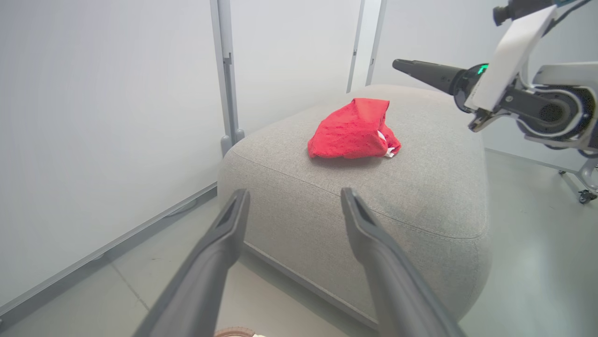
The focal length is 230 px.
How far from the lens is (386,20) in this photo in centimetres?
118.5

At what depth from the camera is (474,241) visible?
12.17 inches

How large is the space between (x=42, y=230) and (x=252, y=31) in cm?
75.0

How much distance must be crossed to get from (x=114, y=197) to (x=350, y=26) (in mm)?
1339

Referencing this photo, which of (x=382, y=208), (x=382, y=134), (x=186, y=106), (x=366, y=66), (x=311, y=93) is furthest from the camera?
(x=366, y=66)

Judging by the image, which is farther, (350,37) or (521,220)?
(350,37)

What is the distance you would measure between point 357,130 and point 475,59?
3.489 ft

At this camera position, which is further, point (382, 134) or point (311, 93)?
point (311, 93)

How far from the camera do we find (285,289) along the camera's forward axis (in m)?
0.562

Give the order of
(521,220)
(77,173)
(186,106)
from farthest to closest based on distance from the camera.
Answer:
(521,220), (186,106), (77,173)

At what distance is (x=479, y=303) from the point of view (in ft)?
1.750

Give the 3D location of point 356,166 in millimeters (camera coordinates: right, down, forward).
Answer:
(105, 9, 409)

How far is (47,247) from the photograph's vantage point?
459 millimetres

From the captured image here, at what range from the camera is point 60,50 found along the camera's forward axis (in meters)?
0.382

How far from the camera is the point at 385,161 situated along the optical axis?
42.1 centimetres

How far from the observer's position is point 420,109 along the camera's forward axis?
67.4 centimetres

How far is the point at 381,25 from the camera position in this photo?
3.971 feet

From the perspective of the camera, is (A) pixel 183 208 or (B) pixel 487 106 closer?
(B) pixel 487 106

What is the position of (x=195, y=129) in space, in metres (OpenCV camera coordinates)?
(-0.307, -0.098, 0.693)

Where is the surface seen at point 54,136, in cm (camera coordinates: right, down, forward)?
(-46.2, -4.9, 41.5)

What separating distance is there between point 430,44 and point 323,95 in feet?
1.916

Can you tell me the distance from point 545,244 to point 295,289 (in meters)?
0.811

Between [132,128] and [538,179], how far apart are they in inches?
62.82
